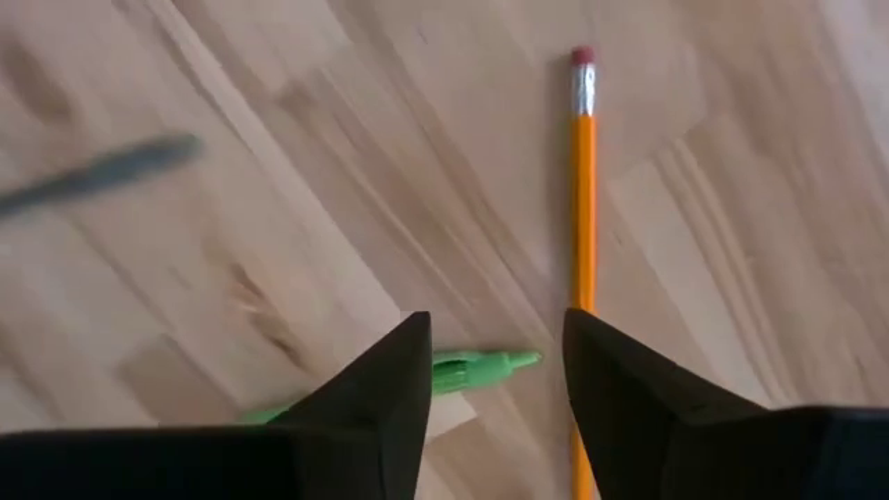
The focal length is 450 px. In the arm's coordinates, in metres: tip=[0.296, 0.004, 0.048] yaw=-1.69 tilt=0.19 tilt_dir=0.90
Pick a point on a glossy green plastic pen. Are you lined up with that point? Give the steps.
Glossy green plastic pen: pixel (466, 371)
Where the gripper would land: (508, 259)
Gap right in the image ≈ -0.014 m
Gap up in the image ≈ -0.044 m
Image right, in the arm's axes = (cos(yaw), sin(yaw)) = (cos(-1.69), sin(-1.69)) = (-0.119, -0.993)
Image up, in the arm's axes = (-sin(yaw), cos(yaw)) = (0.993, -0.119)
Move = gap right × image right + gap up × image up = -0.014 × (-0.119, -0.993) + (-0.044) × (0.993, -0.119) = (-0.042, 0.019) m
Target = tip + move = (0.296, 0.004) + (-0.042, 0.019) = (0.254, 0.023) m
Length of the move = √((-0.042)² + 0.019²) = 0.046 m
Lined up (within 0.02 m)? 0.046 ≥ 0.02, so no
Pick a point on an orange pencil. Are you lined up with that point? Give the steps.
Orange pencil: pixel (582, 209)
Where the gripper would land: (508, 259)
Gap right in the image ≈ 0.026 m
Gap up in the image ≈ 0.020 m
Image right, in the arm's axes = (cos(yaw), sin(yaw)) = (cos(-1.69), sin(-1.69)) = (-0.119, -0.993)
Image up, in the arm's axes = (-sin(yaw), cos(yaw)) = (0.993, -0.119)
Move = gap right × image right + gap up × image up = 0.026 × (-0.119, -0.993) + 0.020 × (0.993, -0.119) = (0.017, -0.028) m
Target = tip + move = (0.296, 0.004) + (0.017, -0.028) = (0.313, -0.024) m
Length of the move = √(0.017² + (-0.028)²) = 0.033 m
Lined up (within 0.02 m)? 0.033 ≥ 0.02, so no
